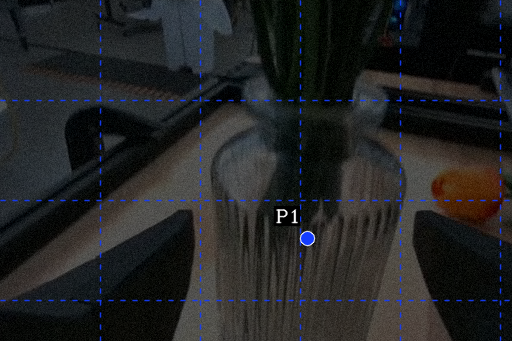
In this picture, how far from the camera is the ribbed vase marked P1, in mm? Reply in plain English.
Approximately 91 mm.
